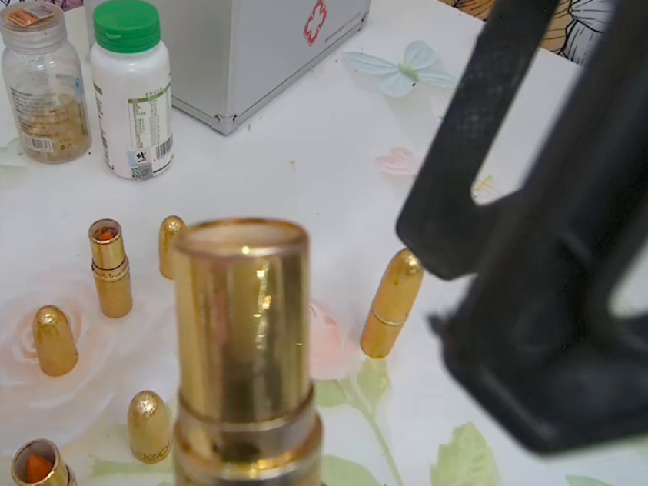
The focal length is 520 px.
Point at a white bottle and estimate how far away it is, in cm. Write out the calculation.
Pixel: (130, 54)
Edge pixels: (95, 93), (169, 84)
Size in pixels = √((169 − 95)² + (93 − 84)²) = 75 px
Real size ≈ 4.7 cm
Depth = focal length × real size ÷ size in pixels = 520 × 4.7 ÷ 75 = 32.6 cm
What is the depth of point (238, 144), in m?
0.419
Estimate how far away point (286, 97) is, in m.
0.471
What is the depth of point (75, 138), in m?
0.379
